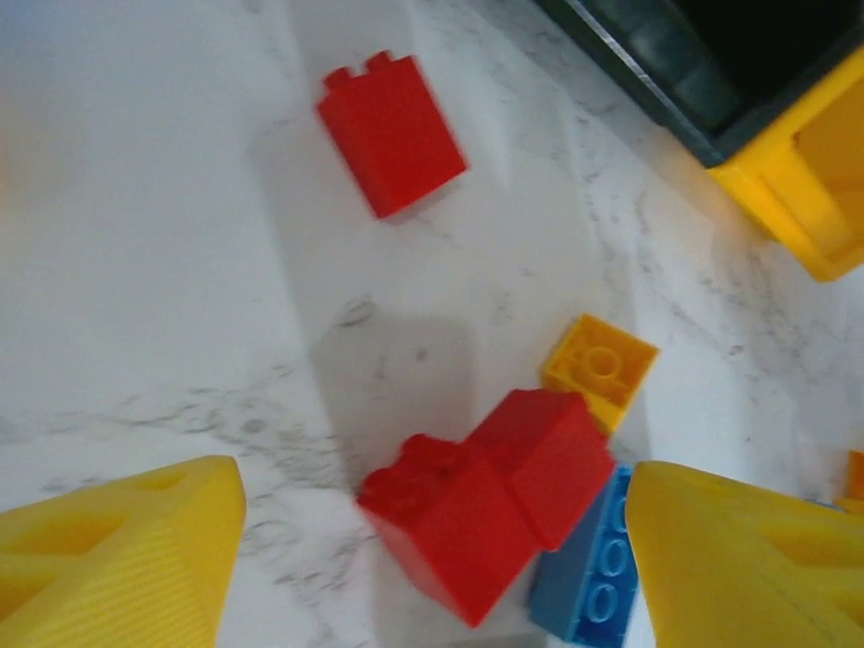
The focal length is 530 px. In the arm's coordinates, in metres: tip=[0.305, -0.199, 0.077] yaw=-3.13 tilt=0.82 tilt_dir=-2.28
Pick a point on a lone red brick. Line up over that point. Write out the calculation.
Lone red brick: pixel (393, 131)
Going straight down, the gripper lands at: (299, 437)
Offset right in the picture ≈ 0.020 m
Offset up in the picture ≈ 0.090 m
Picture right, in the arm's axes = (cos(yaw), sin(yaw)) = (cos(-3.13), sin(-3.13)) = (-1.000, -0.012)
Picture up, in the arm's axes = (-sin(yaw), cos(yaw)) = (0.012, -1.000)
Move = offset right · picture right + offset up · picture up = 0.020 · (-1.000, -0.012) + 0.090 · (0.012, -1.000) = (-0.019, -0.090) m
Goal = tip + move = (0.305, -0.199) + (-0.019, -0.090) = (0.286, -0.289) m
Length of the move = √((-0.019)² + (-0.090)²) = 0.092 m
Lined up already (within 0.02 m)? 0.092 ≥ 0.02, so no
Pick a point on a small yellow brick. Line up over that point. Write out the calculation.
Small yellow brick: pixel (601, 369)
Going straight down, the gripper lands at: (299, 437)
Offset right in the picture ≈ 0.109 m
Offset up in the picture ≈ 0.020 m
Picture right, in the arm's axes = (cos(yaw), sin(yaw)) = (cos(-3.13), sin(-3.13)) = (-1.000, -0.012)
Picture up, in the arm's axes = (-sin(yaw), cos(yaw)) = (0.012, -1.000)
Move = offset right · picture right + offset up · picture up = 0.109 · (-1.000, -0.012) + 0.020 · (0.012, -1.000) = (-0.109, -0.021) m
Goal = tip + move = (0.305, -0.199) + (-0.109, -0.021) = (0.196, -0.220) m
Length of the move = √((-0.109)² + (-0.021)²) = 0.111 m
Lined up already (within 0.02 m)? 0.111 ≥ 0.02, so no
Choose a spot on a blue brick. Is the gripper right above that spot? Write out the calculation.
Blue brick: pixel (583, 582)
Going straight down, the gripper lands at: (299, 437)
Offset right in the picture ≈ 0.093 m
Offset up in the picture ≈ -0.053 m
Picture right, in the arm's axes = (cos(yaw), sin(yaw)) = (cos(-3.13), sin(-3.13)) = (-1.000, -0.012)
Picture up, in the arm's axes = (-sin(yaw), cos(yaw)) = (0.012, -1.000)
Move = offset right · picture right + offset up · picture up = 0.093 · (-1.000, -0.012) + (-0.053) · (0.012, -1.000) = (-0.094, 0.052) m
Goal = tip + move = (0.305, -0.199) + (-0.094, 0.052) = (0.211, -0.147) m
Length of the move = √((-0.094)² + 0.052²) = 0.107 m
Lined up (within 0.02 m)? 0.107 ≥ 0.02, so no
